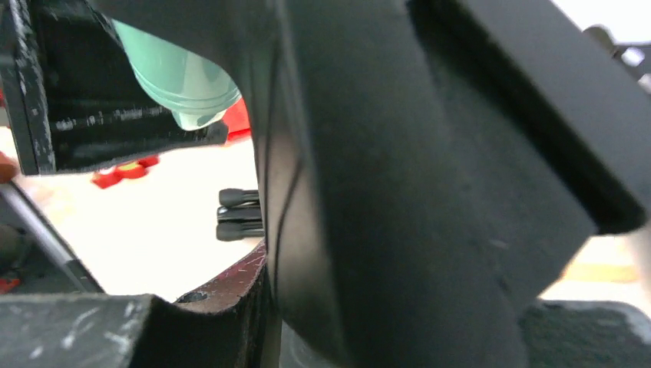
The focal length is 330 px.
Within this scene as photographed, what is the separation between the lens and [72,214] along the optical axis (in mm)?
363

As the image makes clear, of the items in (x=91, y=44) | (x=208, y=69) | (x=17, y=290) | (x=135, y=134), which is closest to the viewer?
(x=208, y=69)

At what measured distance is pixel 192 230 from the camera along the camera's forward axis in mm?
361

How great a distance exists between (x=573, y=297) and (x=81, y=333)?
0.43 m

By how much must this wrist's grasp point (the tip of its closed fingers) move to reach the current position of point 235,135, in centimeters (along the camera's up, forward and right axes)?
(8.3, 26.1, -10.8)

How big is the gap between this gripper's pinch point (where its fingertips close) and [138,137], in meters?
0.09

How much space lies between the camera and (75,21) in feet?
0.34

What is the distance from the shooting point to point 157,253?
0.35 m

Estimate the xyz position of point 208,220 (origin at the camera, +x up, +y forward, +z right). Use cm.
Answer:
(-3.8, 36.7, -13.0)

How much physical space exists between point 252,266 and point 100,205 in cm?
35.8

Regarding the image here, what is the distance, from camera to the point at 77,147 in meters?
0.13

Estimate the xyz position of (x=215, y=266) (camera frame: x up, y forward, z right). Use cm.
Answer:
(-8.4, 34.6, -11.5)

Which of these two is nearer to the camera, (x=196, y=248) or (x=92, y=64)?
(x=92, y=64)

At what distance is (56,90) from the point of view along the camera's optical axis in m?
0.11

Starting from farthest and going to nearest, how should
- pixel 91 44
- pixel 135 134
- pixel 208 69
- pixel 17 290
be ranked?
1. pixel 17 290
2. pixel 135 134
3. pixel 91 44
4. pixel 208 69

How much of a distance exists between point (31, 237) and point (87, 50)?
34.4cm

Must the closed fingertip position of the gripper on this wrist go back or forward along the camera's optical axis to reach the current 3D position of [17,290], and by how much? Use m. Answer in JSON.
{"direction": "forward", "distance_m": 0.170}

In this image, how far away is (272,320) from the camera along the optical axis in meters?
0.08

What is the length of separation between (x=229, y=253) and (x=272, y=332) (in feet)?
0.93

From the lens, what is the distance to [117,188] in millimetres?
378

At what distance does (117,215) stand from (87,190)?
51 millimetres

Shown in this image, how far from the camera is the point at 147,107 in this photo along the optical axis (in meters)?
0.14

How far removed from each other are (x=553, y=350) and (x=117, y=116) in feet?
0.51

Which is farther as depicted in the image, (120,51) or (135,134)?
(135,134)

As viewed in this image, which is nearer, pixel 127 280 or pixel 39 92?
pixel 39 92

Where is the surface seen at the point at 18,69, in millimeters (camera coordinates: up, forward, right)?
(36, 101, -95)

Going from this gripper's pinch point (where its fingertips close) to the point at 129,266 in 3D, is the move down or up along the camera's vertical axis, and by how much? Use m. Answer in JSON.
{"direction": "down", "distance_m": 0.063}
